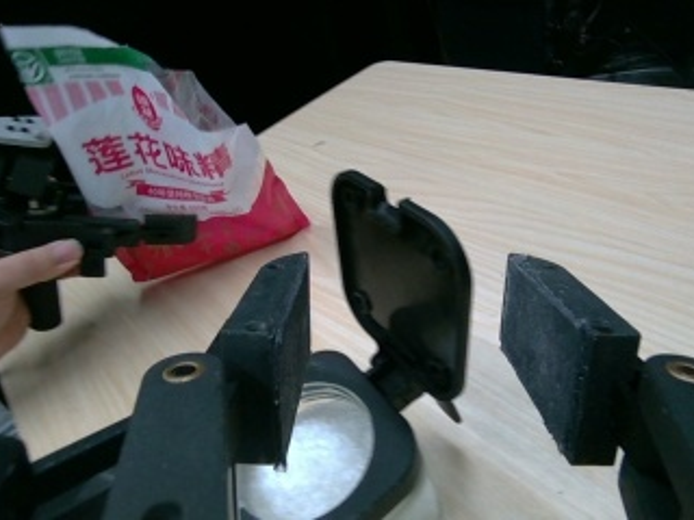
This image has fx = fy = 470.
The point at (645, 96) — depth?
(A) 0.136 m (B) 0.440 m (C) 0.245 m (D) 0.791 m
B
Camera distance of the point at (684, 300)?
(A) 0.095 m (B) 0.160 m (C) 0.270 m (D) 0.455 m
C
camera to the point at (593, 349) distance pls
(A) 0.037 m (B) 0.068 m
B
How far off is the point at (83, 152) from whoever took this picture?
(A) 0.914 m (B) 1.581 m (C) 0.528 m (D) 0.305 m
D
